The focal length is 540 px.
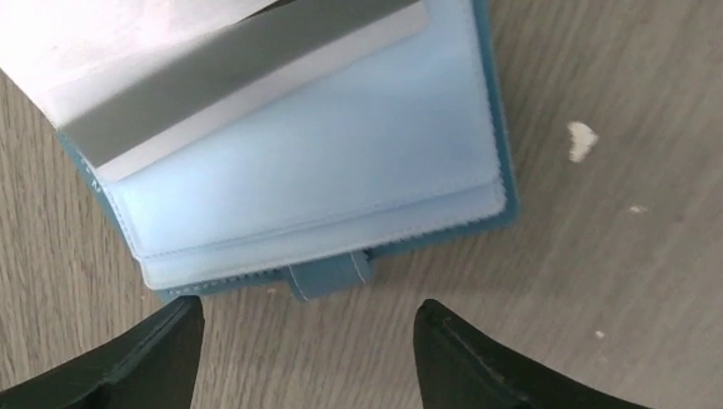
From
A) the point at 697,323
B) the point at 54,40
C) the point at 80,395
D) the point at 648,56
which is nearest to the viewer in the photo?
the point at 80,395

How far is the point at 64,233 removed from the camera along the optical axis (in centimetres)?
14.6

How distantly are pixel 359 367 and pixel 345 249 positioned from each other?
6.0cm

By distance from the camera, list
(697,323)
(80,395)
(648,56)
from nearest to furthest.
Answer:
(80,395) < (648,56) < (697,323)

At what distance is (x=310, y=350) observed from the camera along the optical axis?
6.73 inches

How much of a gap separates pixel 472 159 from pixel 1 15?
3.99 inches

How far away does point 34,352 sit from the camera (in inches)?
6.62

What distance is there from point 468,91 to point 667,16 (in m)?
0.05

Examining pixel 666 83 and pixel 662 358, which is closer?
pixel 666 83

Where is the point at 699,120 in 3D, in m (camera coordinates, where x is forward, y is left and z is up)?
(0.137, -0.080, 0.020)

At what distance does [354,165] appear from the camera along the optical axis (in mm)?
123

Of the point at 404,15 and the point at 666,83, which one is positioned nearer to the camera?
the point at 404,15

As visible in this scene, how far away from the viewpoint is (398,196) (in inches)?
4.98

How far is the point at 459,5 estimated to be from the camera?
10.9cm

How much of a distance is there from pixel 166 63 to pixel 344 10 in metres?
0.04

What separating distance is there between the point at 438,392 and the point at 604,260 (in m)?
0.07

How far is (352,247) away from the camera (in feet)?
0.43

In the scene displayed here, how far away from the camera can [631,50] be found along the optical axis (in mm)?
128

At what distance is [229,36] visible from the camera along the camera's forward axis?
0.358 ft

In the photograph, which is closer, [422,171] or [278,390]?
[422,171]

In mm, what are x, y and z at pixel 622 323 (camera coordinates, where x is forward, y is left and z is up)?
(169, -79, -36)

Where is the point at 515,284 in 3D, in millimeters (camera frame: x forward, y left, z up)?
(160, -44, -23)
